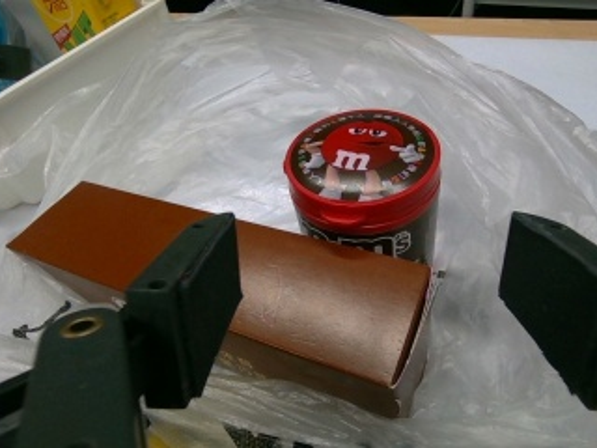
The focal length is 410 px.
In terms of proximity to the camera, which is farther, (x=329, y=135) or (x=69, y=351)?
(x=329, y=135)

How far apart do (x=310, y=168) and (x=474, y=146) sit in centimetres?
8.7

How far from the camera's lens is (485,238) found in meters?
0.199

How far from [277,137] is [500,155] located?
6.69 inches

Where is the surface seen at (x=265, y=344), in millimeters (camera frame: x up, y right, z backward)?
(-40, -10, -136)

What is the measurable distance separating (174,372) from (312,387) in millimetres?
88

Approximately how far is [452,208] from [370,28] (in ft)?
0.353

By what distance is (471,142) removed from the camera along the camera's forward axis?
19.2cm

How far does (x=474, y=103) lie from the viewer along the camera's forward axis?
0.189 m

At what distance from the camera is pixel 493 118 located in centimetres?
18.4

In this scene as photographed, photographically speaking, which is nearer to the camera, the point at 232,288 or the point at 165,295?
the point at 165,295

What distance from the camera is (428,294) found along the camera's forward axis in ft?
0.456

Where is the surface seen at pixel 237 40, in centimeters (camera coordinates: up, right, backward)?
(11.6, -3.7, -25.9)

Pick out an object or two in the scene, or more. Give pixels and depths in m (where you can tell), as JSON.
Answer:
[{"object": "brown box", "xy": [323, 292], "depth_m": 0.144}, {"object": "clear plastic bag", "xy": [547, 159]}]

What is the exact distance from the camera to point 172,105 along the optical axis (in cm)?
27.5

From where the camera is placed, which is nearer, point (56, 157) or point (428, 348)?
point (428, 348)

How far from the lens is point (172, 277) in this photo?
0.071 metres

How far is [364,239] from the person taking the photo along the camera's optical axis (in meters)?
0.156
